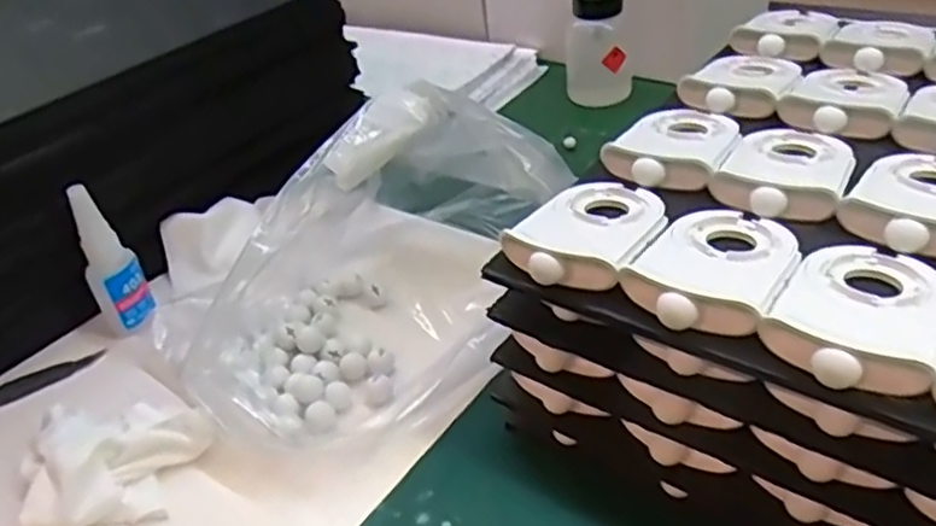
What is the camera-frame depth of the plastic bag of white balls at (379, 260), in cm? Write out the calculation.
Edge pixels: (478, 104), (276, 441)
Real span across the view ≈ 23.9 cm
Span in pixels = √((478 − 276)² + (441 − 104)²) = 393 px
Focal length ≈ 760 px
Distance = focal length × real span ÷ span in pixels = 760 × 23.9 ÷ 393 = 46.2 cm
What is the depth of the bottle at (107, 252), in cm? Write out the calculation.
Edge pixels: (74, 184), (138, 330)
Real span across the view ≈ 10.1 cm
Span in pixels = √((138 − 74)² + (330 − 184)²) = 159 px
Distance = focal length × real span ÷ span in pixels = 760 × 10.1 ÷ 159 = 48.3 cm
